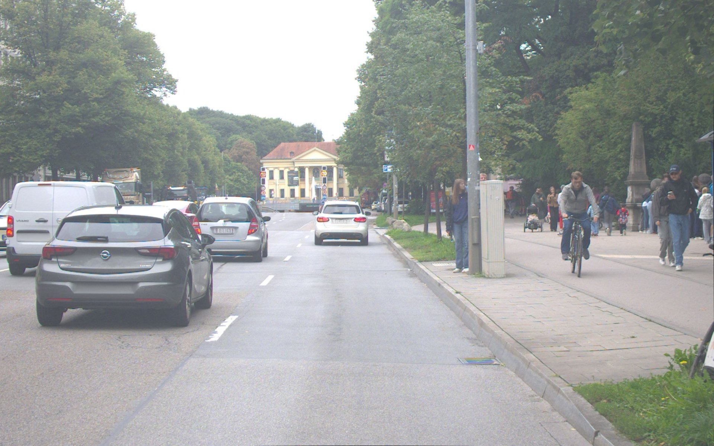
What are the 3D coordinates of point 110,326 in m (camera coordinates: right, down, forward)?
(-2.81, 1.23, 14.64)

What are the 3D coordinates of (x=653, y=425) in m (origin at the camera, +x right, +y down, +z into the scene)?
(1.84, 1.27, 7.86)

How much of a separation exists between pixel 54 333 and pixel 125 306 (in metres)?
0.82

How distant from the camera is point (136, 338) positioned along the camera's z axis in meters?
13.5

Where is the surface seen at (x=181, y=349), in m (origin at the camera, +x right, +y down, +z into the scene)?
(-1.74, 1.32, 12.85)

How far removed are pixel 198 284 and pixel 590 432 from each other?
7.45m

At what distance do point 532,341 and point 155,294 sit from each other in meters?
4.27

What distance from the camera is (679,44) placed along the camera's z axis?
8.10 meters

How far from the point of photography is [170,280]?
14.1 meters

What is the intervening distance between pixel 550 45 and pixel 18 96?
32922 mm

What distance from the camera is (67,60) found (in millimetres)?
79534

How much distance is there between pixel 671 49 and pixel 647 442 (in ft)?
7.83

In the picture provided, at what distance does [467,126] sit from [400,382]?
17.4 meters

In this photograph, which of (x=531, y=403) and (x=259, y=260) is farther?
(x=259, y=260)

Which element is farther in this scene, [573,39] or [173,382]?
[573,39]

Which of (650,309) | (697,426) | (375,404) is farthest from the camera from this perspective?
(650,309)

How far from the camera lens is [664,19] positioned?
338 inches

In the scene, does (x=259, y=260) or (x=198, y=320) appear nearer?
(x=198, y=320)

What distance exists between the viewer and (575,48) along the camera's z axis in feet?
211

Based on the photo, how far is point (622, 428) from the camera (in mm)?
8042

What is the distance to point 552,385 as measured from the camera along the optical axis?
10310 mm

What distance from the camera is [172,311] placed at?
14.5 m

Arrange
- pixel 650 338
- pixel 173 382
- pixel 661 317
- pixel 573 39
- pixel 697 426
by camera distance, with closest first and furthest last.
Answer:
pixel 697 426
pixel 173 382
pixel 650 338
pixel 661 317
pixel 573 39
